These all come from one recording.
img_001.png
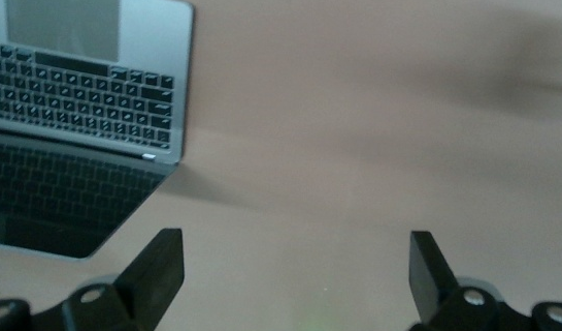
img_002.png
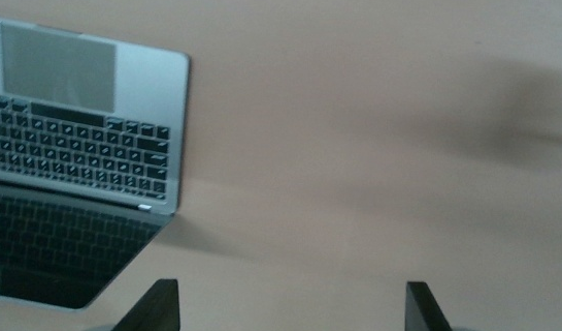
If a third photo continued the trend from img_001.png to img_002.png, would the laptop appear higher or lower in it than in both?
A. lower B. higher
A
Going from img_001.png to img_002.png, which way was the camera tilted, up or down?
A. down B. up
B
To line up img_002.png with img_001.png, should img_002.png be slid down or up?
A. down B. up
B
